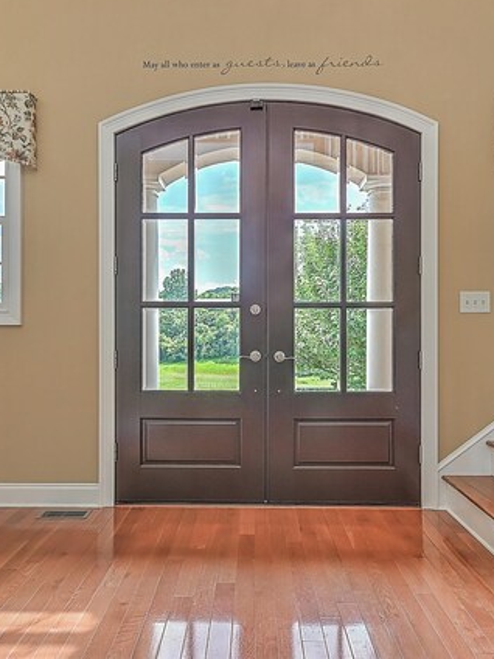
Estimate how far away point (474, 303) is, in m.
3.494
